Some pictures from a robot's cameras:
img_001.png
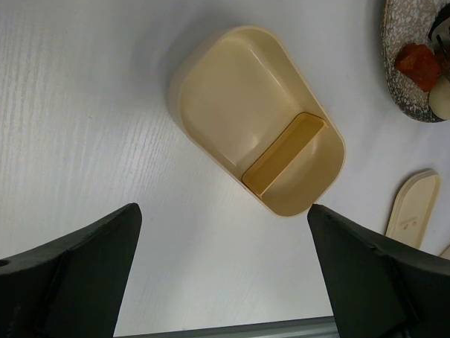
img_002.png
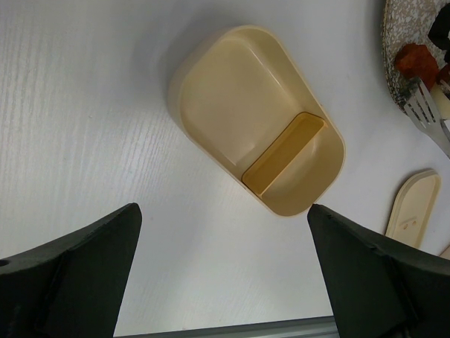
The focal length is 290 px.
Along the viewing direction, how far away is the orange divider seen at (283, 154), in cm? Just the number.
28.9
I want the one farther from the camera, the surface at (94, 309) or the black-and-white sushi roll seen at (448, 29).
black-and-white sushi roll seen at (448, 29)
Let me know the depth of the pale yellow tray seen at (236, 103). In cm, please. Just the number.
26.8
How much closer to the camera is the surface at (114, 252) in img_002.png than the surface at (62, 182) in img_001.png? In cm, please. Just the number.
12.3
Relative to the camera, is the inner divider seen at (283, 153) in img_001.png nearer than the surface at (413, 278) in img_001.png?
No
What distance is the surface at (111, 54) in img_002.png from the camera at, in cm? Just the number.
21.6
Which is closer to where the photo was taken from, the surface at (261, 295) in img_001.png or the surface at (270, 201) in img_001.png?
surface at (270, 201) in img_001.png
